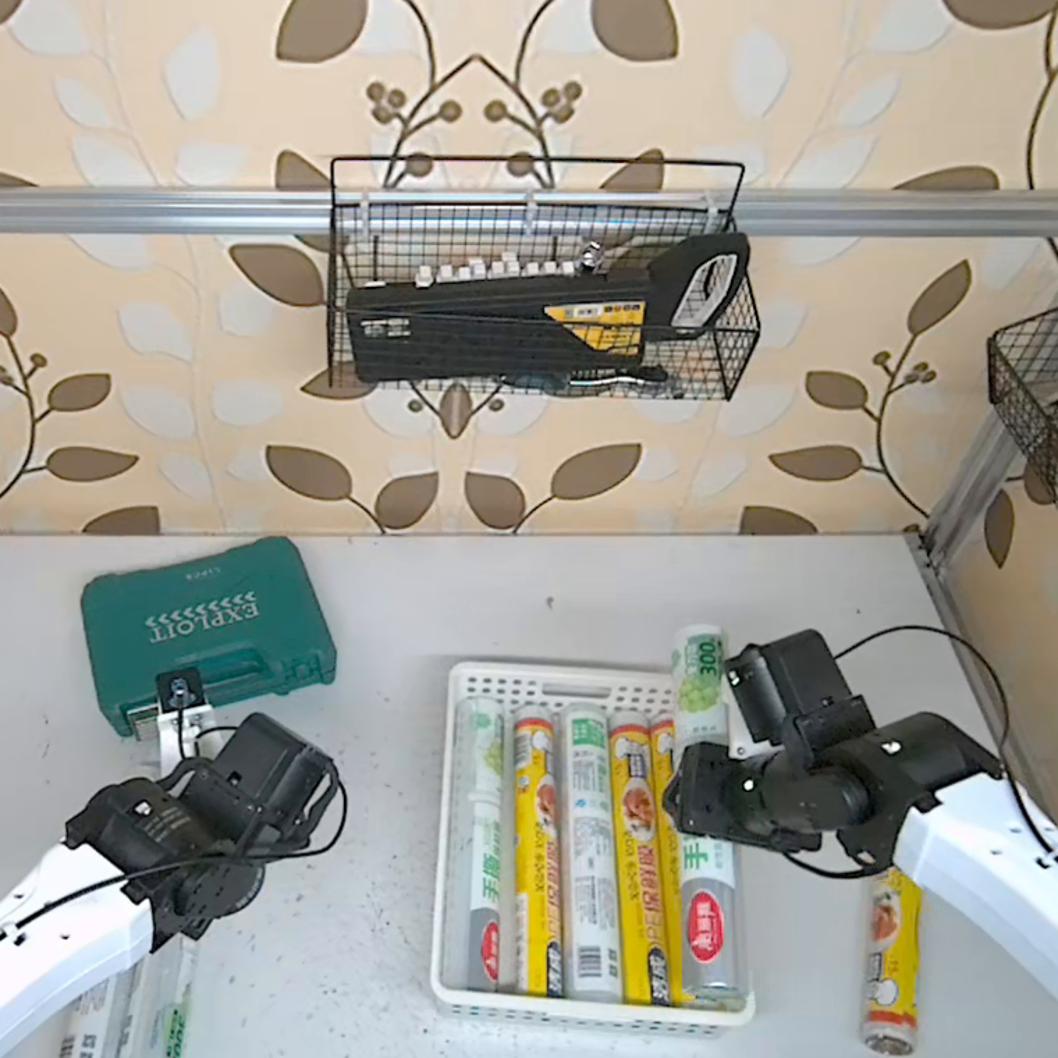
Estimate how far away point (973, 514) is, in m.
1.205
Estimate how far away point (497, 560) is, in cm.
123.8
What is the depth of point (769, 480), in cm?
119.8
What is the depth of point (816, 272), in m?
0.993
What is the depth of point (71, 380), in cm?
109.7
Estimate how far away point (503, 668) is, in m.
1.008
